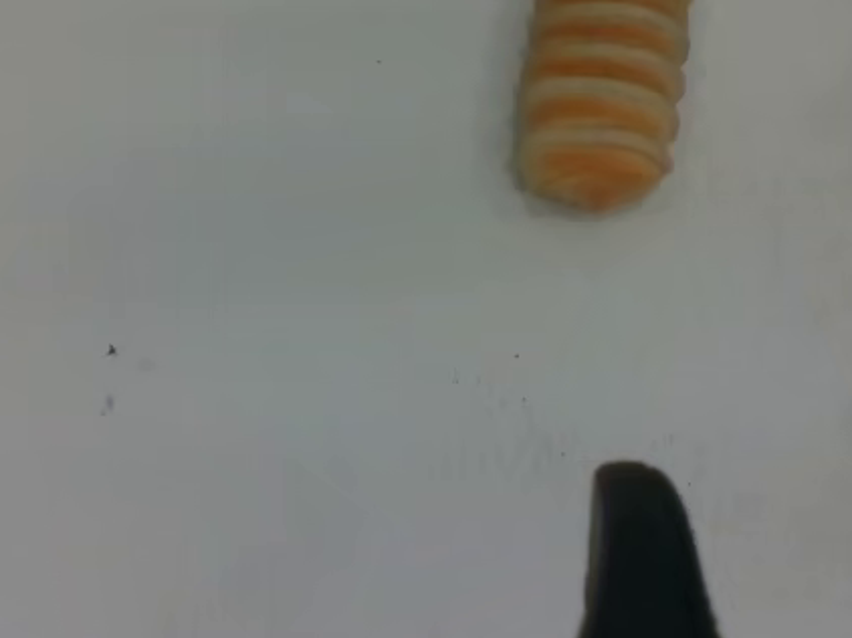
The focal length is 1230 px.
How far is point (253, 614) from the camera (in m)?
0.43
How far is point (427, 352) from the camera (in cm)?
47.4
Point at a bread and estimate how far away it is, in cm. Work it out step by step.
Position in the image: (608, 45)
Opposite edges: (528, 36), (684, 59)
Apparent size = √((684 - 528)² + (59 - 36)²) = 158 px
True size ≈ 6.3 cm
Depth = focal length × true size / apparent size = 1230 × 6.3 / 158 = 49.0 cm
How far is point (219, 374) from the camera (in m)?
0.47
